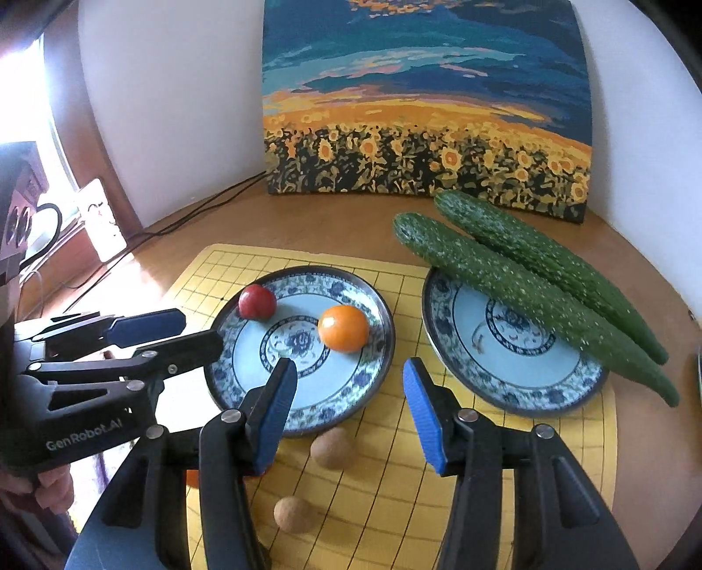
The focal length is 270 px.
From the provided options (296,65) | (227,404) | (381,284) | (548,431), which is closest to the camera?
(548,431)

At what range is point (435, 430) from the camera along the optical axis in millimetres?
72

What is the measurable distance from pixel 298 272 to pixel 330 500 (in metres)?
0.187

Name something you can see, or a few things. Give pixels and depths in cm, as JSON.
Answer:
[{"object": "sunflower painting", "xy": [421, 110], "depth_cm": 28.3}]

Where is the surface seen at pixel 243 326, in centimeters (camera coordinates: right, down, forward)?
(-9.2, 2.7, 21.7)

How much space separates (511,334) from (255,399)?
0.186 m

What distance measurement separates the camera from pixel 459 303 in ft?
0.679

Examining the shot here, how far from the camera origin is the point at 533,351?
0.168 m

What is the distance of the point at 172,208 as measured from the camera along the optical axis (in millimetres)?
435

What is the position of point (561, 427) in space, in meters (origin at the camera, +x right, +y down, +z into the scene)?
(0.148, 0.094, 0.129)

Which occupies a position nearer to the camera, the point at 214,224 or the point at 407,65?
the point at 407,65

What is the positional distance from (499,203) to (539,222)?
6.2 cm

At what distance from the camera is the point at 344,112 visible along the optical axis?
309 millimetres

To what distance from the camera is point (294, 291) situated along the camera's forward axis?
9.32 inches

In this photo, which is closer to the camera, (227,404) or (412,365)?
(412,365)

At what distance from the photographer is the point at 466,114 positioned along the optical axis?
0.268 metres

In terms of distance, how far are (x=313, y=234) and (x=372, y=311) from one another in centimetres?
14.7

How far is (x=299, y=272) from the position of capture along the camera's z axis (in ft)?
0.791
